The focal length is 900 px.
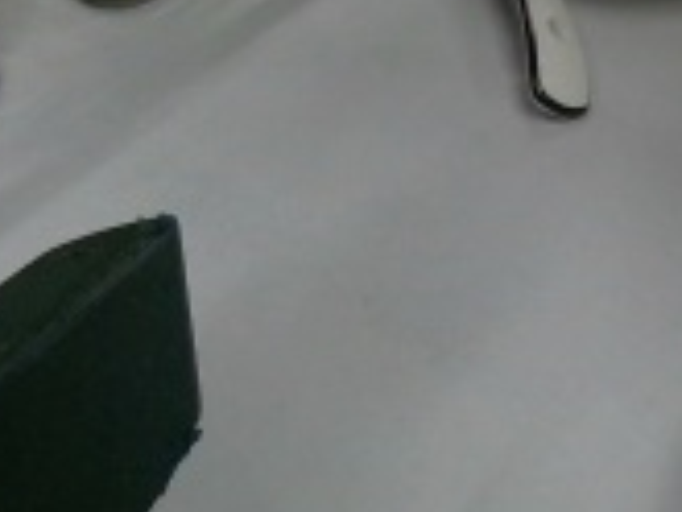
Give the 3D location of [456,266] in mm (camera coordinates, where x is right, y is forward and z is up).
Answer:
(23, 177, -2)

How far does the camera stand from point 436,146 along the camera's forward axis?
0.650ft

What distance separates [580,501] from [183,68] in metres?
0.13

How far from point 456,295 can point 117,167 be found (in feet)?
0.25

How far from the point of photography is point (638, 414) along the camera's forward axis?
155 millimetres

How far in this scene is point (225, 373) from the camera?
16.5 cm

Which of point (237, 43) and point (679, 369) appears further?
point (237, 43)

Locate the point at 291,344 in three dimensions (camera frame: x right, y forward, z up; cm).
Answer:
(-0.8, 16.8, -1.6)

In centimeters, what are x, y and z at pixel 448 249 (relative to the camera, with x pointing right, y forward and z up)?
(2.2, 18.0, 0.1)

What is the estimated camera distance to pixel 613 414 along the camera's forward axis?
15.6 centimetres

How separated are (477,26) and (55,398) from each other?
175mm

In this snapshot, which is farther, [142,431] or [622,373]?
[622,373]

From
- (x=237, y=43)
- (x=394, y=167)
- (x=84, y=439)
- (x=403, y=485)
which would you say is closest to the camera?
(x=84, y=439)

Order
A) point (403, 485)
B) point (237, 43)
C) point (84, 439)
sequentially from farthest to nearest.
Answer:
point (237, 43) → point (403, 485) → point (84, 439)

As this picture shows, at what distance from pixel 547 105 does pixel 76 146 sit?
0.332ft

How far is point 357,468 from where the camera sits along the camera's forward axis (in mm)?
153

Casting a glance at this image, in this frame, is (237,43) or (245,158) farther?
(237,43)

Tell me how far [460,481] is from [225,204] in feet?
0.25

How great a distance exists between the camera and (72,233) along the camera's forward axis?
0.19 meters

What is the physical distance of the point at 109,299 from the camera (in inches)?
3.10

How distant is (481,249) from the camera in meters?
0.18

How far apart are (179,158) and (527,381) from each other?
0.286ft

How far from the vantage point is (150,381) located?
86mm
